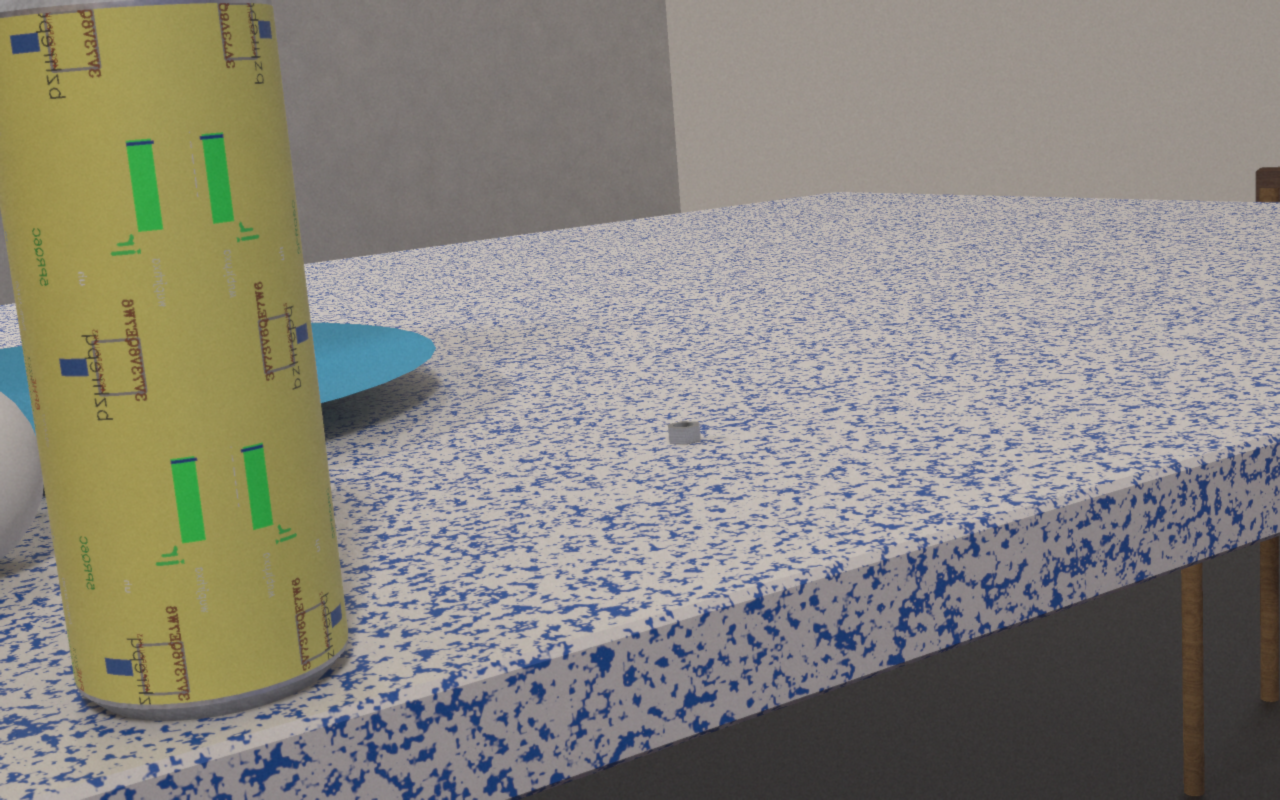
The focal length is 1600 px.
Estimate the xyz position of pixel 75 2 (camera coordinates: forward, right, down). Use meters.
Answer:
(0.269, -0.095, -0.067)

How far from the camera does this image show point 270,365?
0.961ft

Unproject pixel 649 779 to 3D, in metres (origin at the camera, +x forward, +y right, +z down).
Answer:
(2.462, 0.015, 0.584)

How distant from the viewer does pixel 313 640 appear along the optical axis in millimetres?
305

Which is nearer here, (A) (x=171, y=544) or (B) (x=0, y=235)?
(A) (x=171, y=544)

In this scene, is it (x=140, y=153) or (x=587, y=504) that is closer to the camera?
(x=140, y=153)

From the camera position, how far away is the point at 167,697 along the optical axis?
29.3cm

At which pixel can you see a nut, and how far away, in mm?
(684, 432), 486 mm

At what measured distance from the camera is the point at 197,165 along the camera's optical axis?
10.98 inches

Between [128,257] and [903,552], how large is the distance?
0.186 metres

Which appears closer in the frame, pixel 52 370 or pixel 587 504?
pixel 52 370

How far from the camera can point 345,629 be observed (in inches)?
12.58

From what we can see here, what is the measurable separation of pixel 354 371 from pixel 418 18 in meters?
4.256

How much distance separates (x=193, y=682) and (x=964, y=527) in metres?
0.184

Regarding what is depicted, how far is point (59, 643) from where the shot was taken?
0.348 metres

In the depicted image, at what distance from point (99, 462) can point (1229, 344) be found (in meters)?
0.425

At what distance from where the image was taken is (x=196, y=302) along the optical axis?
0.282 meters

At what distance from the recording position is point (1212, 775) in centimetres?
232.6
